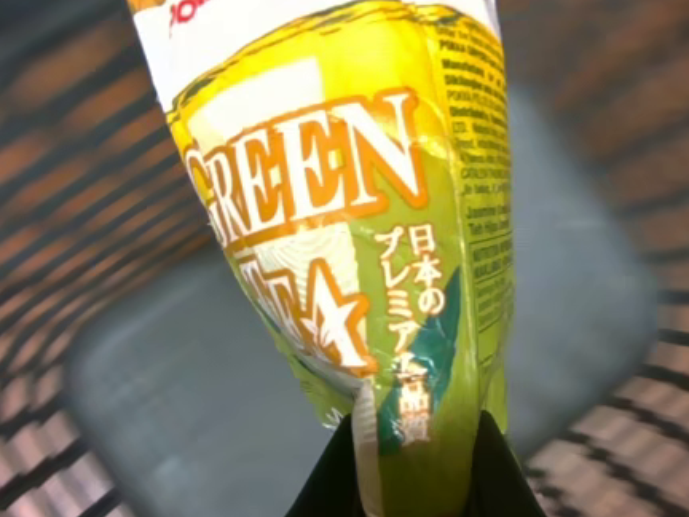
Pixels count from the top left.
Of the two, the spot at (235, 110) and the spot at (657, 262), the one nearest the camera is the spot at (235, 110).
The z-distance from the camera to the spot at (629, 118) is 298 mm.
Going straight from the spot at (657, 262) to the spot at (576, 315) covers 67 mm.
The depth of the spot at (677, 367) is 265 mm.
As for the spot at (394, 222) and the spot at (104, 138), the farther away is the spot at (104, 138).
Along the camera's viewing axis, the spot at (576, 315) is 346 mm out.
